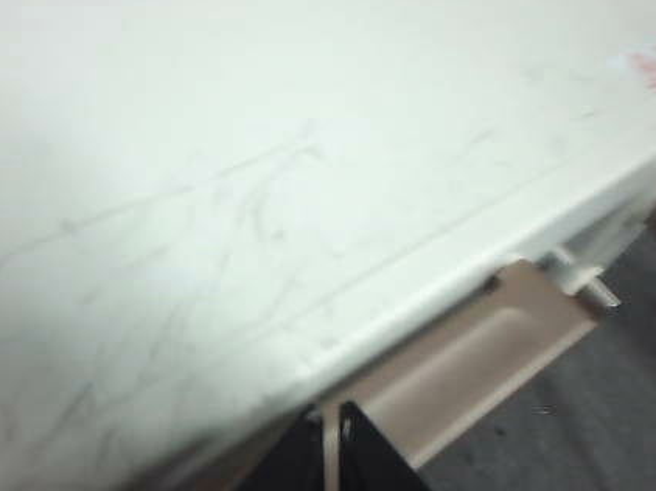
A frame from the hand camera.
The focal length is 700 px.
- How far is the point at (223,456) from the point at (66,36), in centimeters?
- About 12.0 cm.
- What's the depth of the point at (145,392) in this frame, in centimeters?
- About 13.7 cm.
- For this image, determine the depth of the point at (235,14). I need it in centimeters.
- About 21.1 cm.
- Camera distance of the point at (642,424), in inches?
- About 15.9 in.
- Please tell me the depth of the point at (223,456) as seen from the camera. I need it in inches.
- About 5.6 in.
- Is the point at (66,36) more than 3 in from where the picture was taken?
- Yes.
